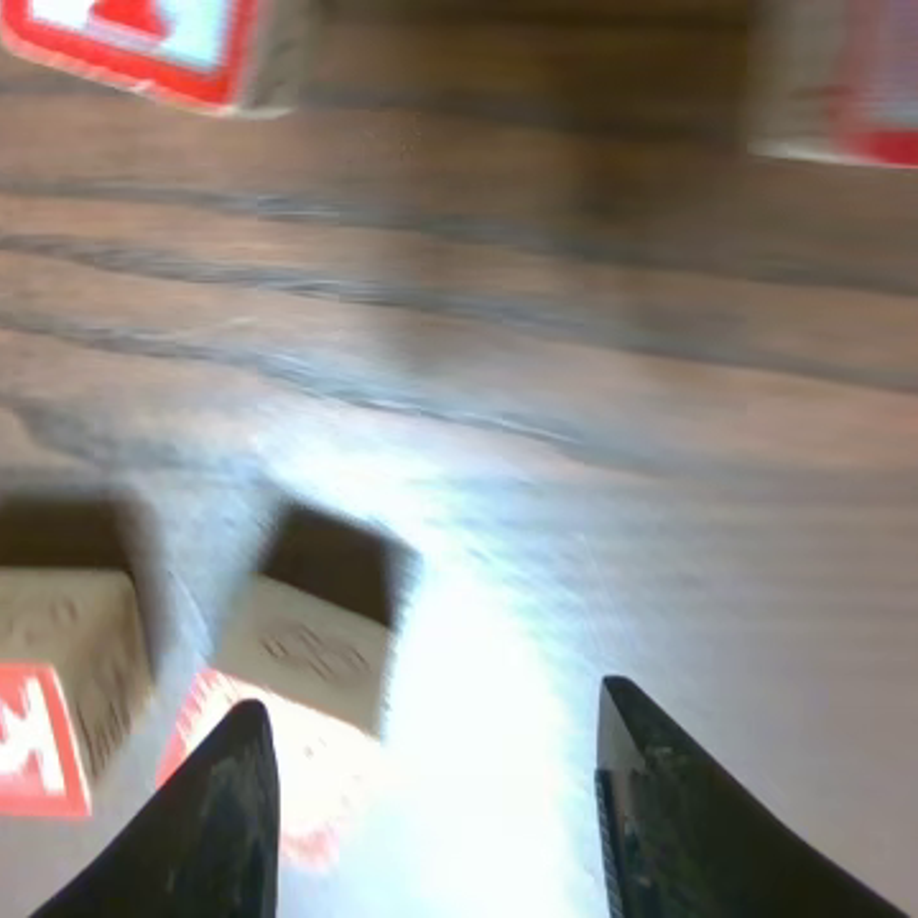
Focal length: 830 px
> Distance, please: fingertips to the block at [21, 677]. [cm] A rough figure will do. Number only.
7
